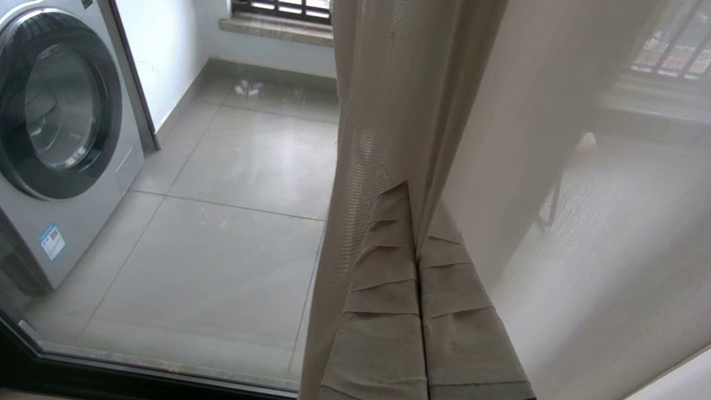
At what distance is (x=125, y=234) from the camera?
56.41 inches

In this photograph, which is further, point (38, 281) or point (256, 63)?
point (256, 63)

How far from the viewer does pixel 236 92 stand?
1.973 meters

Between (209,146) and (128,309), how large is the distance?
71.4 cm

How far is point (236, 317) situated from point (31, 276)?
0.537 metres

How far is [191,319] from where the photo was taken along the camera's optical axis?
49.35 inches

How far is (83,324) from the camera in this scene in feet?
3.996

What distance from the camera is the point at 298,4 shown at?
195.6cm

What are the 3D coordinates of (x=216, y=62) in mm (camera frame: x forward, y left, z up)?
(2101, 651, 643)

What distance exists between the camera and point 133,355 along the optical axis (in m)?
1.170

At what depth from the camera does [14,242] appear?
3.519 ft

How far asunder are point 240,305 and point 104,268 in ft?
1.435

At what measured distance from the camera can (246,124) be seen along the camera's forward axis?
183.8 cm

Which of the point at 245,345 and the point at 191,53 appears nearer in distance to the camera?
the point at 245,345

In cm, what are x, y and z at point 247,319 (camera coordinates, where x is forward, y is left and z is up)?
(126.9, 31.5, -35.4)

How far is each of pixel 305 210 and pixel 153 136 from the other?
637 millimetres

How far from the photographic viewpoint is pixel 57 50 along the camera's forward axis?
109.4 cm

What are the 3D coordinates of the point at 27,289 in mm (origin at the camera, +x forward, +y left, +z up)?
(1170, 868, -239)

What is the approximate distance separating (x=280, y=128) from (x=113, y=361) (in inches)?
42.13

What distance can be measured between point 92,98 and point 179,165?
0.431m

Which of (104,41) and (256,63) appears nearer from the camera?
(104,41)
